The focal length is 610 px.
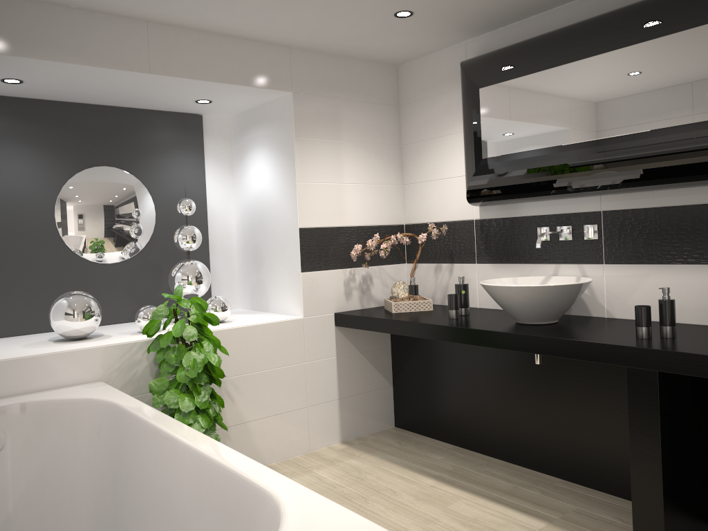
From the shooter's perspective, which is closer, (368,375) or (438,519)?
(438,519)

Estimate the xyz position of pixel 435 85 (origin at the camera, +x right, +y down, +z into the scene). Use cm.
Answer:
(54, -106, 407)

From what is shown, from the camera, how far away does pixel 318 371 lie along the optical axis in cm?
388

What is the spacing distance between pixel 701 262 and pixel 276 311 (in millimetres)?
2483

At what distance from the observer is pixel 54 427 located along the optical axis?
2717mm

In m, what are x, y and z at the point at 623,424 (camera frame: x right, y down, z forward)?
(1.30, 0.87, 2.95)

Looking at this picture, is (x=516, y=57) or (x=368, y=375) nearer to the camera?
(x=516, y=57)

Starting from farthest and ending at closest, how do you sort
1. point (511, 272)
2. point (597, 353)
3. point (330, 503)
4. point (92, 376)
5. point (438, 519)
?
point (511, 272)
point (92, 376)
point (438, 519)
point (597, 353)
point (330, 503)

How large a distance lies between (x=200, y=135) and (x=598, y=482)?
3257 millimetres

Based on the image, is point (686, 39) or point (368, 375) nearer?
point (686, 39)

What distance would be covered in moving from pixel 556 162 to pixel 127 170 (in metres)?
2.64

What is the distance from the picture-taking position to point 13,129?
11.7 ft

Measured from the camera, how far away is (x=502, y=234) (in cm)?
370

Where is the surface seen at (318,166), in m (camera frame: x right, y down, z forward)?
(-0.23, -0.50, 3.91)

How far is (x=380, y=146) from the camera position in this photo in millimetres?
4238

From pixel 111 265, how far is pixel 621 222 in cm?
302

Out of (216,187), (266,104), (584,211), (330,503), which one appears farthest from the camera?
(216,187)

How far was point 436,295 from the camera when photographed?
4.15 meters

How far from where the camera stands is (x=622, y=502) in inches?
116

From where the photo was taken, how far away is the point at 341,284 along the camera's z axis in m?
4.01

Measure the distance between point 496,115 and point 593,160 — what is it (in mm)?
639

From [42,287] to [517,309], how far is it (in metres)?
2.74

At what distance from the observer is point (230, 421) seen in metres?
3.49
